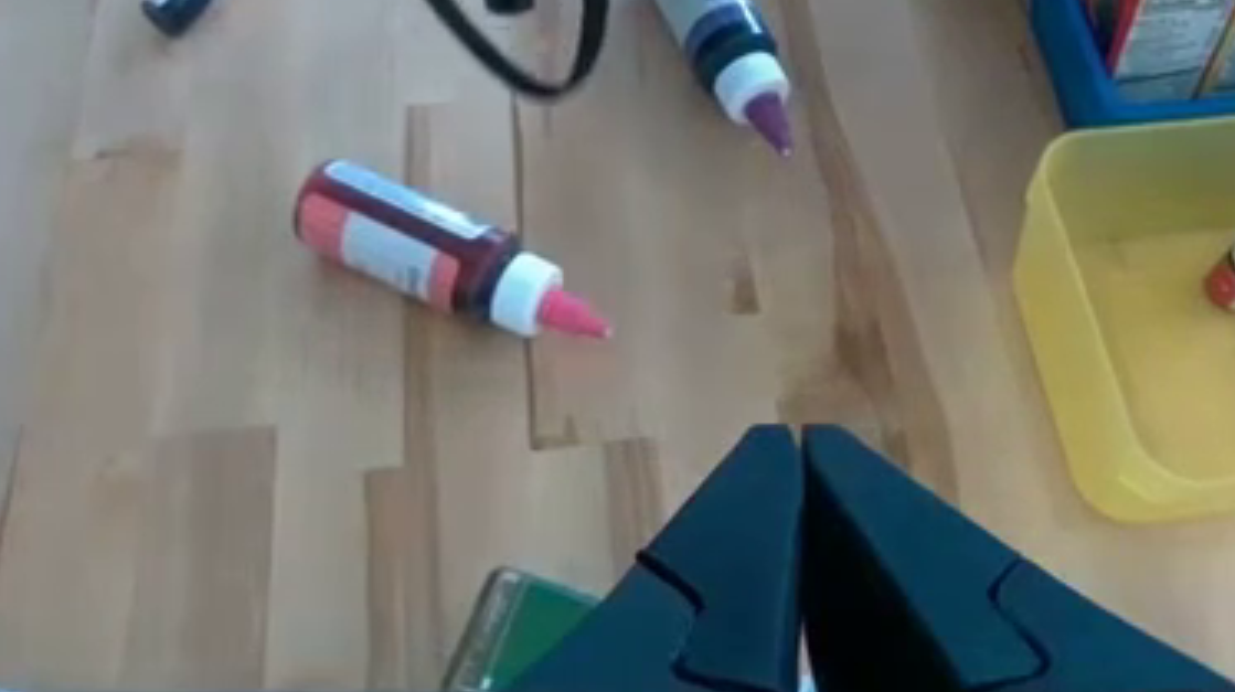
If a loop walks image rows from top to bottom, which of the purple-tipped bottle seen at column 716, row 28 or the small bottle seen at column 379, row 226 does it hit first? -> the purple-tipped bottle
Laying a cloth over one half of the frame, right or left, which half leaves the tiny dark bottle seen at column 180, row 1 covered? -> left
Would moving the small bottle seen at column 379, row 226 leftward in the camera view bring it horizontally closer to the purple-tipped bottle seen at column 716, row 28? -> no
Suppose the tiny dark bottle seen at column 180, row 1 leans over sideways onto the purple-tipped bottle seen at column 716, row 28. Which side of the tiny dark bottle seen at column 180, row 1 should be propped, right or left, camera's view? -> right
